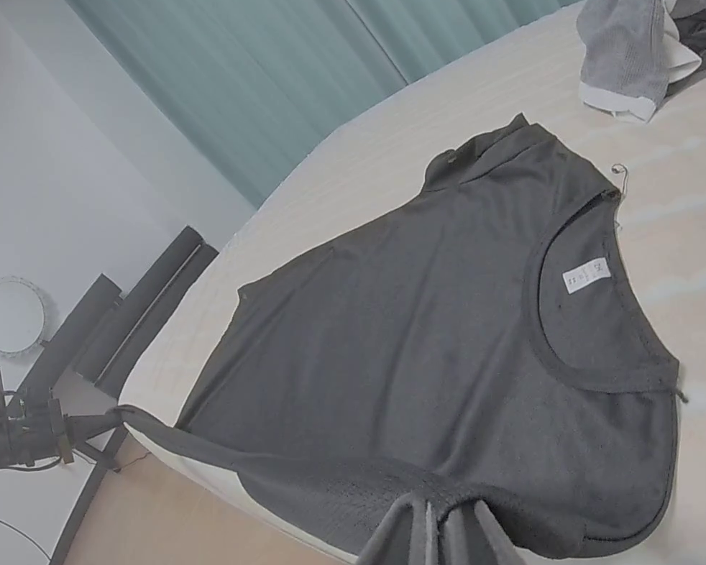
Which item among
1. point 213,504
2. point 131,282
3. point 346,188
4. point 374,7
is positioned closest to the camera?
point 346,188

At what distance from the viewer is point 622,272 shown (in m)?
0.201

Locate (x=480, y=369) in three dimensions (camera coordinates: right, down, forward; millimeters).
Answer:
(83, 57, 231)

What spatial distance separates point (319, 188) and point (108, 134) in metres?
2.141

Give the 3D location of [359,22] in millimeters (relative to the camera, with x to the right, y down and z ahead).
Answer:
(-12, -1217, 1567)

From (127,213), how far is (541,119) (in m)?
2.591

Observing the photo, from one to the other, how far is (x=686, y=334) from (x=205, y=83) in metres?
2.667

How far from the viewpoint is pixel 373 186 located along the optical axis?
2.178 ft

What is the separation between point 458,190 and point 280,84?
1.966m

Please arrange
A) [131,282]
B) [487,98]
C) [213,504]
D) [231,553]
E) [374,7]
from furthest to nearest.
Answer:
1. [131,282]
2. [374,7]
3. [213,504]
4. [231,553]
5. [487,98]

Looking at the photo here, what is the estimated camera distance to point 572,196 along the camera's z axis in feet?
0.904

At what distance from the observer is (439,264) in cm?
35.3

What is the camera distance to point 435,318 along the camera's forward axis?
0.989 feet

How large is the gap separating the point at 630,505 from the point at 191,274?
2.682 metres

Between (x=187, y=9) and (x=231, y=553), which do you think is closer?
(x=231, y=553)

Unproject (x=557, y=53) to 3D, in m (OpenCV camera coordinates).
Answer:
(0.375, -0.453, 0.585)

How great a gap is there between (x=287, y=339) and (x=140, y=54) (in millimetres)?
2659

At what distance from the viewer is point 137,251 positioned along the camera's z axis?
2.362m

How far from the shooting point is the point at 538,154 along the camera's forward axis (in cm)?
34.5

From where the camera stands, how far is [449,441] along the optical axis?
0.210 m

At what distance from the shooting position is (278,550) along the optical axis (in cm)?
79.8

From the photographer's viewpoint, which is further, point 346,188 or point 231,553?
point 231,553
